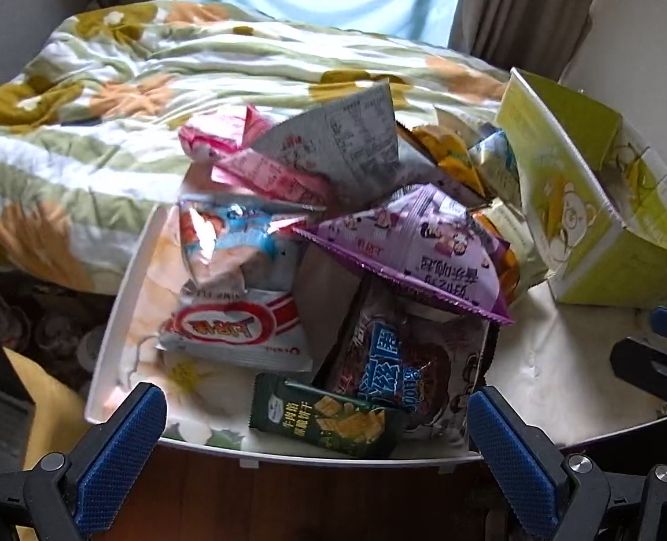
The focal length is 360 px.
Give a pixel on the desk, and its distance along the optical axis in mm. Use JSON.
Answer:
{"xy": [579, 360], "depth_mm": 325}

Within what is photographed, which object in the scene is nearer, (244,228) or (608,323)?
(244,228)

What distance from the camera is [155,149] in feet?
2.477

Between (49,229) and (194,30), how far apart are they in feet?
2.946

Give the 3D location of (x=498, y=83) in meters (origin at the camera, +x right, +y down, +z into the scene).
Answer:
(0.605, -0.685, 1.074)

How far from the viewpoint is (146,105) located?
2.783 ft

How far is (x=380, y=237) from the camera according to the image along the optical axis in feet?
0.731

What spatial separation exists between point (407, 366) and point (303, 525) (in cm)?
100.3

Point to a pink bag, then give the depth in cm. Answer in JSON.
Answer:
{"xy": [226, 132], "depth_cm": 35.4}

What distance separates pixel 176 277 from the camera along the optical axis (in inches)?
13.08

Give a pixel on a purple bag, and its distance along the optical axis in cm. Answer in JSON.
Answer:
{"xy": [417, 256], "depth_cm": 21.4}

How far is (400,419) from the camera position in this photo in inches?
8.17

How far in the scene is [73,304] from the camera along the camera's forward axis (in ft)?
3.307

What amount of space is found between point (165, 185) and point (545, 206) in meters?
0.699

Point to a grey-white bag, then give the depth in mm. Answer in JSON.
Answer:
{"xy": [353, 134], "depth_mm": 255}

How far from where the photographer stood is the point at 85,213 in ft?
2.096

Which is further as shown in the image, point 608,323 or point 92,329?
point 92,329

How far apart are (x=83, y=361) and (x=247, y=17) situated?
1465 mm

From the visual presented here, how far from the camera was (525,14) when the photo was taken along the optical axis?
106.0 centimetres

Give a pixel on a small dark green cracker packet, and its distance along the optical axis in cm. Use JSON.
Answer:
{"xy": [324, 415], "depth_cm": 21.4}

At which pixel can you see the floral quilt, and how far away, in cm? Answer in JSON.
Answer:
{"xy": [76, 123], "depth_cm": 75.9}

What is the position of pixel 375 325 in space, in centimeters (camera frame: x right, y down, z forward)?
(2.7, 3.5, 22.4)

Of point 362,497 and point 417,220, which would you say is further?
point 362,497
